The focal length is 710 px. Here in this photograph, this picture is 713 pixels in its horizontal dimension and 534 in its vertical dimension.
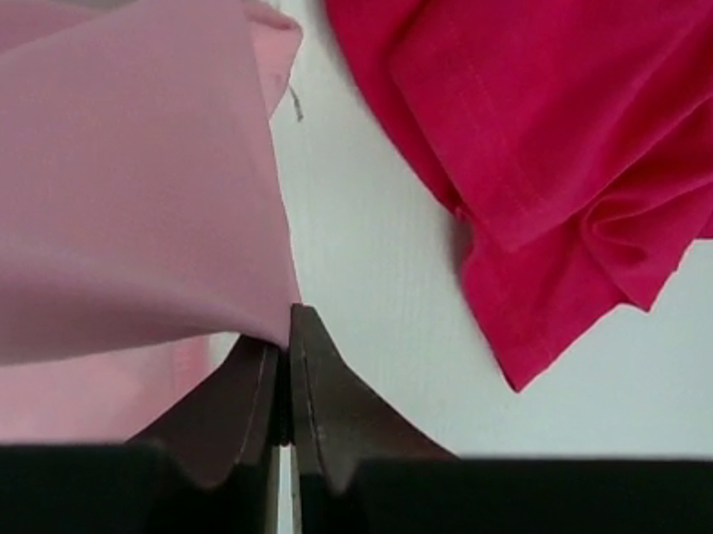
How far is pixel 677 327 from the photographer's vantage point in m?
0.36

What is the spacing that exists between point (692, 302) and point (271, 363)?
0.30 m

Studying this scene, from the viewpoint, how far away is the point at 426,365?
31.3cm

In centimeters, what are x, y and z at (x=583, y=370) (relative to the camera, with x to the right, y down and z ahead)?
(10.8, 4.9, 35.0)

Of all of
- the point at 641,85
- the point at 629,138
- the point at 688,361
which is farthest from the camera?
the point at 688,361

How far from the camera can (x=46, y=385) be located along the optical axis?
9.79 inches

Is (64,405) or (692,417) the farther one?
(692,417)

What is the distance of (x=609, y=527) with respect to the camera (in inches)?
1.27

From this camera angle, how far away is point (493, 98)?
22.8 centimetres

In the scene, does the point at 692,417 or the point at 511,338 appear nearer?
the point at 511,338

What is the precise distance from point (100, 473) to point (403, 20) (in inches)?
8.29

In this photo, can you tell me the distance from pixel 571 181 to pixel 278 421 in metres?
0.19

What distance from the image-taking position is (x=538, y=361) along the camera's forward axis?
0.32 metres

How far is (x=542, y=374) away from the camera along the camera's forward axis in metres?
0.34

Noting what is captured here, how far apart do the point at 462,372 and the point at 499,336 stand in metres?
0.03

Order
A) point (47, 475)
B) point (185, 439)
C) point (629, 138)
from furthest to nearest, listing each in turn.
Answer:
point (629, 138)
point (185, 439)
point (47, 475)

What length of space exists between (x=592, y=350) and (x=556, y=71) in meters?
0.16

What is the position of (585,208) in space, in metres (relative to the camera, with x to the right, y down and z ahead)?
(0.089, -0.023, 0.283)

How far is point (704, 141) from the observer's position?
25.9 centimetres

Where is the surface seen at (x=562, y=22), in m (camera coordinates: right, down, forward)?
(0.063, -0.075, 0.220)

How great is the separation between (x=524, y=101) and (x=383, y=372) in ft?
0.43

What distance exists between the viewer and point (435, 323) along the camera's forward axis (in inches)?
12.02

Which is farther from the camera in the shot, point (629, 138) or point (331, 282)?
point (331, 282)
